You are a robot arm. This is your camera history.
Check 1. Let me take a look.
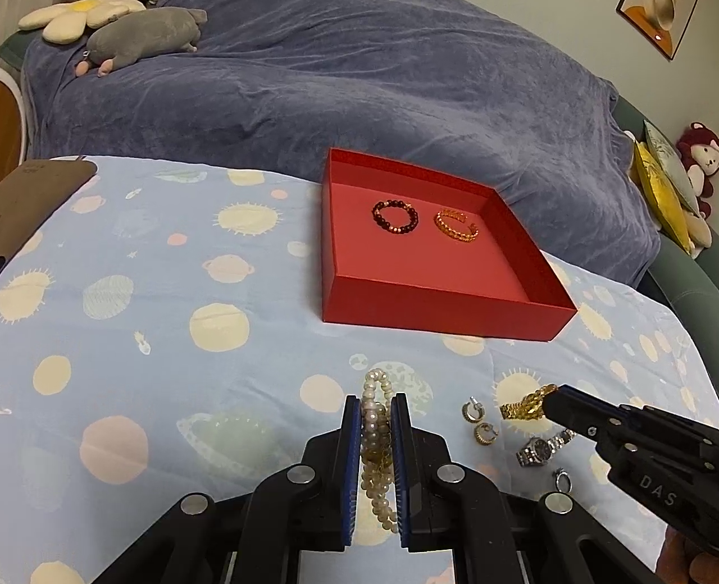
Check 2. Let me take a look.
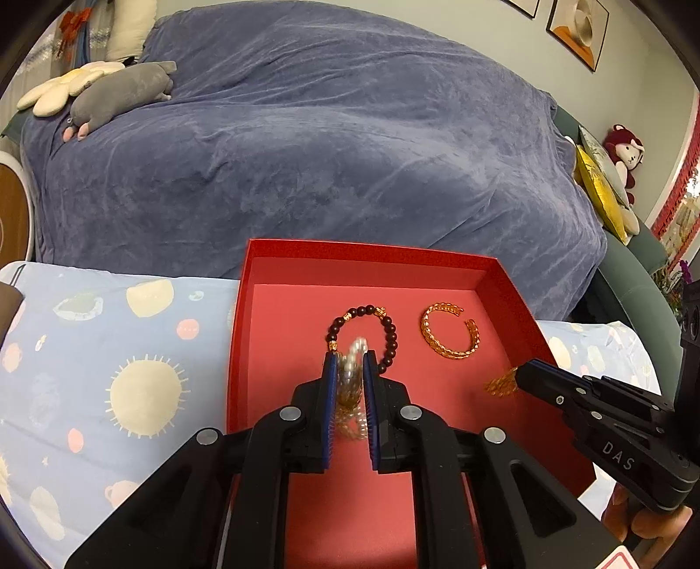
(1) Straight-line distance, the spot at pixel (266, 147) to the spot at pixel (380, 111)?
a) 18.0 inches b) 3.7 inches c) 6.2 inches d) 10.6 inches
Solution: a
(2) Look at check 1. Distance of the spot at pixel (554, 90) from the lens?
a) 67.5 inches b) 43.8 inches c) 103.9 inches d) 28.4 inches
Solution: b
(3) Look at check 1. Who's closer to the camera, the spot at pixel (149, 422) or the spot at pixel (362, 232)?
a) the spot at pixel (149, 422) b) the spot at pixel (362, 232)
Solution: a
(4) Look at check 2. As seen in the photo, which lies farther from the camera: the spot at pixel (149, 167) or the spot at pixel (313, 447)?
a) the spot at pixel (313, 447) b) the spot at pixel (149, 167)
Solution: b
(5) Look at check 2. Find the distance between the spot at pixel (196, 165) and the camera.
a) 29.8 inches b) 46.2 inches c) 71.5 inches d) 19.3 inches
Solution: d
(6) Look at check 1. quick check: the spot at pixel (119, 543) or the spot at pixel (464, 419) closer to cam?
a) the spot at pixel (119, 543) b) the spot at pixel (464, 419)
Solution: a
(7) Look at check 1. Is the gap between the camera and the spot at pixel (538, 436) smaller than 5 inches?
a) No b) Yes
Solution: a
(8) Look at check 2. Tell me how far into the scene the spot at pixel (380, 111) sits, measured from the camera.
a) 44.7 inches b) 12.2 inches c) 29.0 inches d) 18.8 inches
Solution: c
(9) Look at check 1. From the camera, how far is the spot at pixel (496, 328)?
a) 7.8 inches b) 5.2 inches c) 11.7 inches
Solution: c
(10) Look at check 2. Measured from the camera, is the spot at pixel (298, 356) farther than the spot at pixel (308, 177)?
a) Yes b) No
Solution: b
